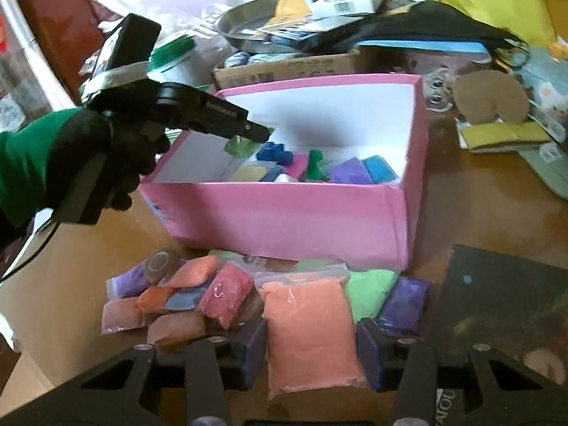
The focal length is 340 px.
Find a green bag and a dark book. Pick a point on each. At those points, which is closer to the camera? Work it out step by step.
Green bag: at (240, 147), depth: about 32.4 cm
Dark book: at (514, 299), depth: about 23.9 cm
Comparison: 23.9 < 32.4
Answer: dark book
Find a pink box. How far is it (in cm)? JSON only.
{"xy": [289, 216], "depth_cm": 30.1}
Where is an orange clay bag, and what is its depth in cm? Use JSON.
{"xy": [308, 326], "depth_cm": 14.6}
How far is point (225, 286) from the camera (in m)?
0.307
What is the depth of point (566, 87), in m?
0.336
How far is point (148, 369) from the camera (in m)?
0.076
